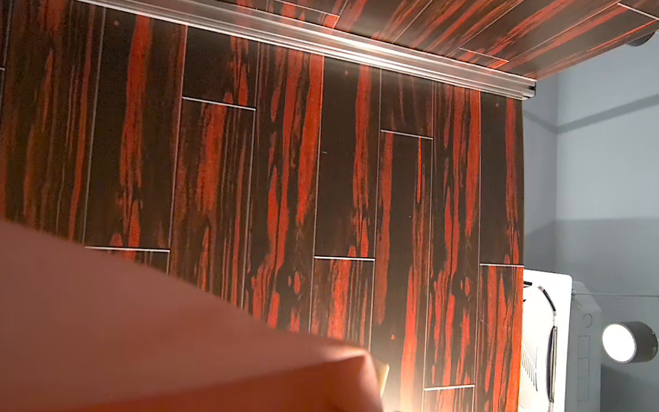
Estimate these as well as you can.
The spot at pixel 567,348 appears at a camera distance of 197.1 centimeters.
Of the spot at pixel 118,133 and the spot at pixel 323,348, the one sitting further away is the spot at pixel 118,133.
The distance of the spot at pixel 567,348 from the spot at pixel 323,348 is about 240.4 centimeters.
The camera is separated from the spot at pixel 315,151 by 68.7 centimeters.
